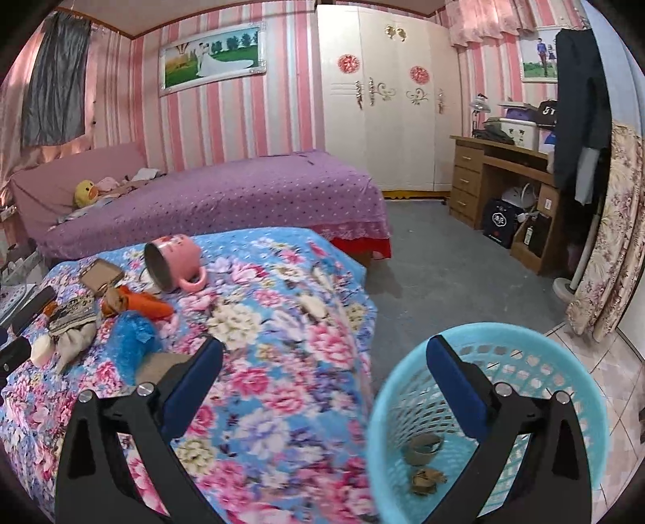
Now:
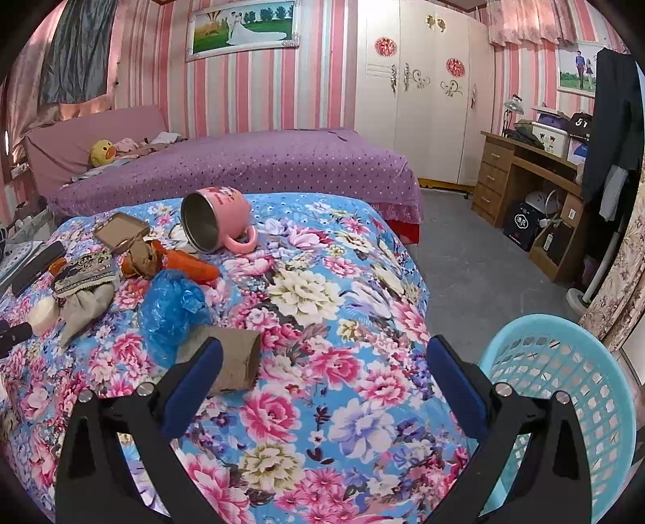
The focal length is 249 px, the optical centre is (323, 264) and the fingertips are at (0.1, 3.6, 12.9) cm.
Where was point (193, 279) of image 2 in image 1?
[148, 317]
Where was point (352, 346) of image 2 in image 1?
[266, 366]
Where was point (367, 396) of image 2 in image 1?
[270, 406]
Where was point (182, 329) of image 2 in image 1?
[137, 356]
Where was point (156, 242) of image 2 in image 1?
[124, 287]
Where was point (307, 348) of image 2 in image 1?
[231, 368]
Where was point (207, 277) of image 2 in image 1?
[162, 314]
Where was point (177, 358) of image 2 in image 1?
[135, 378]
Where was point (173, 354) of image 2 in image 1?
[132, 374]
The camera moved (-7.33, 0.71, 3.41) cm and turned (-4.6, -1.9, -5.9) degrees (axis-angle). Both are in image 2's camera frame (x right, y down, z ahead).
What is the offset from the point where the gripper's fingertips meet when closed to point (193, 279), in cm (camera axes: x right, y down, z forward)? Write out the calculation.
In image 1: (148, 317)
Lens distortion: too large to triangulate
Depth by eye ~ 21.0 cm
Right of the camera ~ -12.1 cm
Down from the camera ~ 1.4 cm
From the fingertips = (right, down, depth) - fingertips = (-12.1, 1.4, 21.0) - (0.1, 3.6, 12.9) = (-12.2, -2.2, 8.1) cm
If I closed now, would that point be between the fingertips? no
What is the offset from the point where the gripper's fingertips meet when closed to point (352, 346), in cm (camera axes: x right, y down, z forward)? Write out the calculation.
In image 1: (266, 366)
Lens distortion: too large to triangulate
Depth by eye ~ 17.6 cm
Right of the camera ~ 2.2 cm
Down from the camera ~ 6.0 cm
From the fingertips = (right, down, depth) - fingertips = (2.2, 6.0, 17.6) - (0.1, 3.6, 12.9) = (2.1, 2.4, 4.7) cm
If I closed now, would that point be between the fingertips? no
